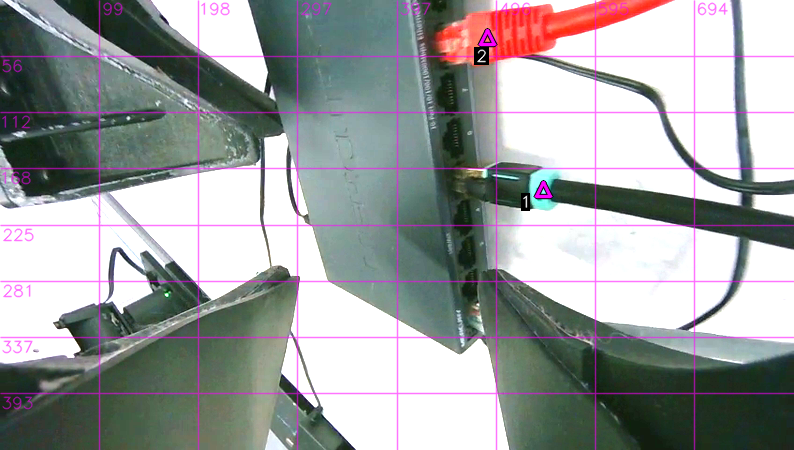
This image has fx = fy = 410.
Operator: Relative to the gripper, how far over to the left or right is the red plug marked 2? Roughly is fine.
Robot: Right 3 cm
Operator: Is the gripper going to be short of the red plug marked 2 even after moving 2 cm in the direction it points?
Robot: Yep
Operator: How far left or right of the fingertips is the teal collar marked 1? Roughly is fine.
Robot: Right 5 cm
